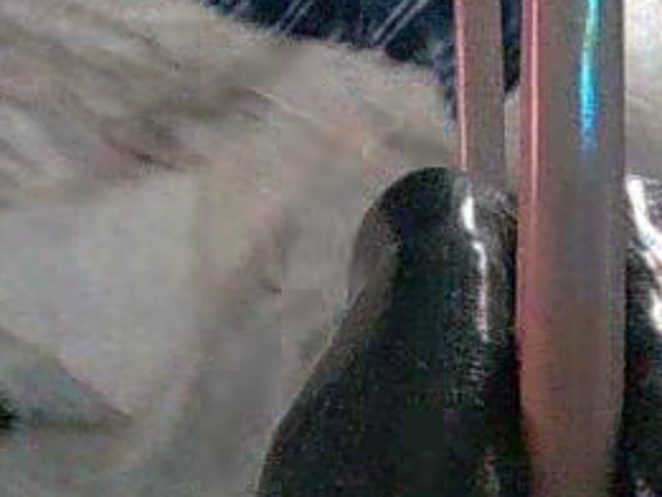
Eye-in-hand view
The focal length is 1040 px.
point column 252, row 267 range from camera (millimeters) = 871
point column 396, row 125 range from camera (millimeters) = 928
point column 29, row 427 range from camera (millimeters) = 825
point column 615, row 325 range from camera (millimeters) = 62
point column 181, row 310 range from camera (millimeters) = 859
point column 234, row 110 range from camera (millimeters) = 962
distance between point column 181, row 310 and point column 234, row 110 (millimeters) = 207
